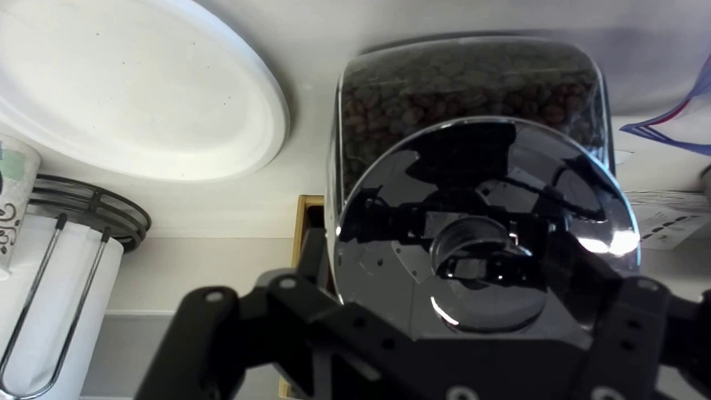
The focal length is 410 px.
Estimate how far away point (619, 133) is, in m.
0.332
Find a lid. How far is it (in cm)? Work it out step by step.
Location: (487, 182)
Endpoints: (337, 232), (632, 217)
Apparent span = √((632 − 337)² + (232 − 217)²) = 295 px
Real span ≈ 12.0 cm
Depth = focal length × real span / apparent span = 410 × 12.0 / 295 = 16.7 cm
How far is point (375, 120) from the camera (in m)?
0.197
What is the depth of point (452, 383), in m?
0.072
